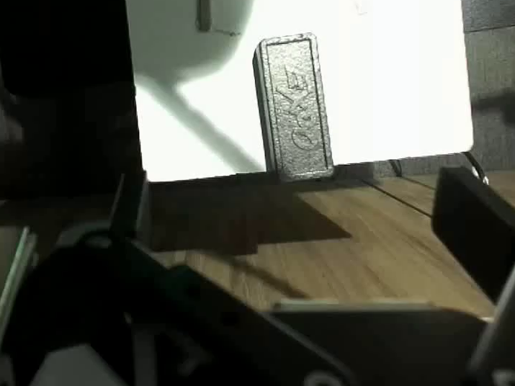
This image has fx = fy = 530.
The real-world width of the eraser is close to 5.8 cm.
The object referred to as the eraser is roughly 12.8 cm long.
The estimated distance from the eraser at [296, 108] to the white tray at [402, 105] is 9.7 cm.
